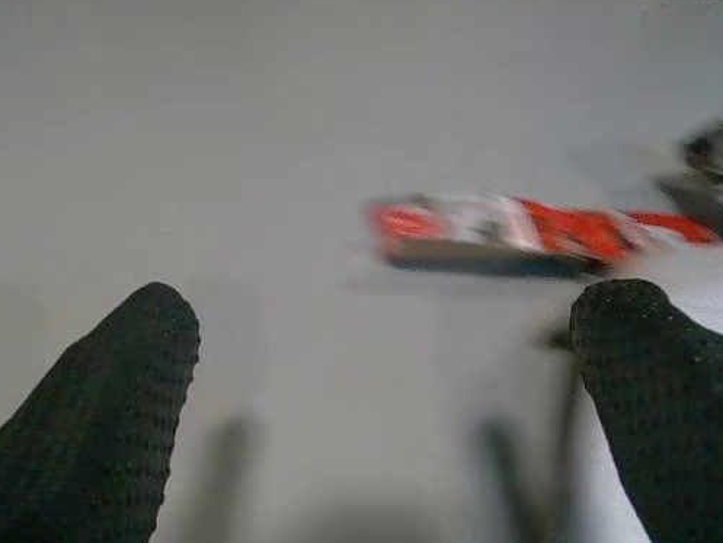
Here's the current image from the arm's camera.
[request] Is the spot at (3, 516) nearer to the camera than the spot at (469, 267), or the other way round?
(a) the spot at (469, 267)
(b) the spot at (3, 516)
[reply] b
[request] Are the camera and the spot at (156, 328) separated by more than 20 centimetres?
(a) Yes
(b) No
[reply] b
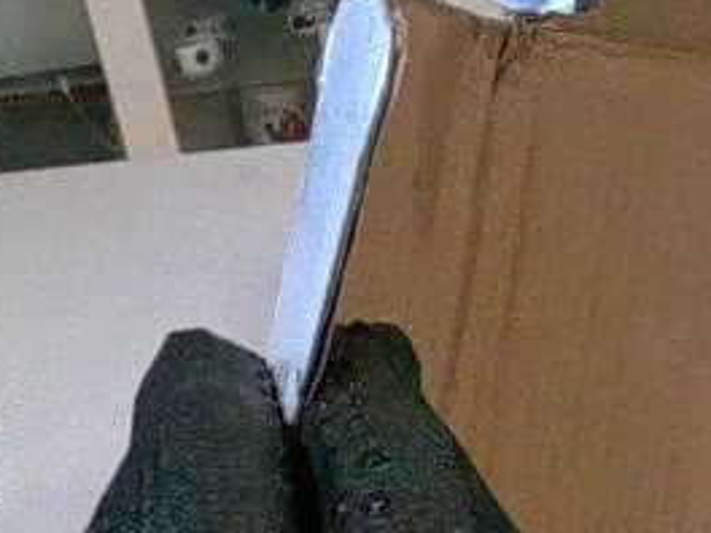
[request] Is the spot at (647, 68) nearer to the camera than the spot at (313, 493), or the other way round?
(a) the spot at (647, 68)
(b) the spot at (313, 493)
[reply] b
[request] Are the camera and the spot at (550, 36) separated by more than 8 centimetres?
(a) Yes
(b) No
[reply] a
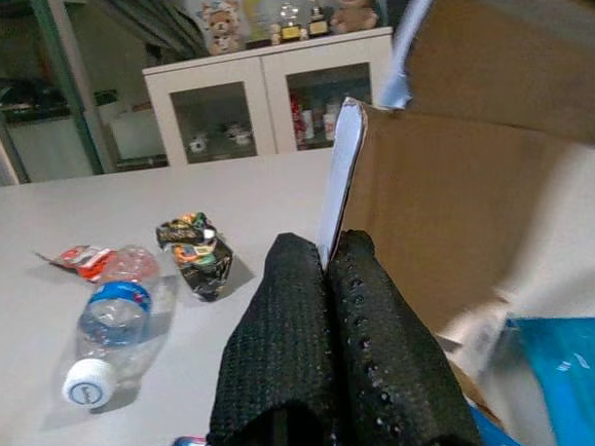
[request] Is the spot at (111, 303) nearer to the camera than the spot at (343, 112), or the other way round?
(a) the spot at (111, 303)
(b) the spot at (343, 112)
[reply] b
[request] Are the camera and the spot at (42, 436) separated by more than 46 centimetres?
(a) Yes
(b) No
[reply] b
